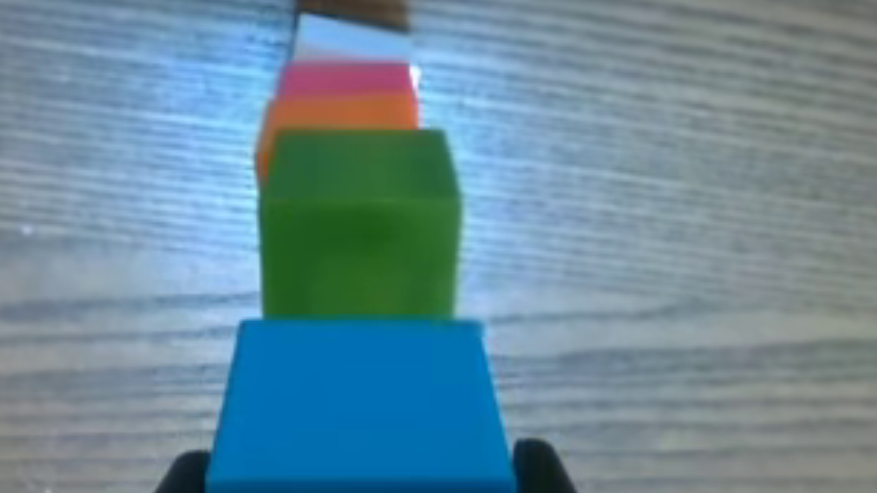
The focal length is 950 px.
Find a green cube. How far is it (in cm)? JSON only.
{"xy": [359, 194], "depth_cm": 12.2}
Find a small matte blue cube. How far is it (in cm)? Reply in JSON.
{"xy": [359, 459], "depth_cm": 8.2}
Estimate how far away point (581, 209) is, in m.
0.231
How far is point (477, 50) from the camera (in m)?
0.215
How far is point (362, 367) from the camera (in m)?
0.095
